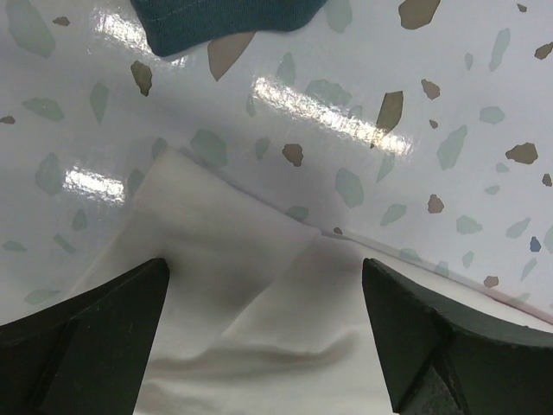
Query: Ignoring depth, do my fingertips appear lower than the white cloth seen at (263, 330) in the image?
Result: No.
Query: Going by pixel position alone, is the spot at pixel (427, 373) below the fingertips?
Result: Yes.
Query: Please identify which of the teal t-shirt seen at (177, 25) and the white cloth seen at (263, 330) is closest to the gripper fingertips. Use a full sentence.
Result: Checking the teal t-shirt seen at (177, 25) against the white cloth seen at (263, 330), the one nearer my gripper is the white cloth.
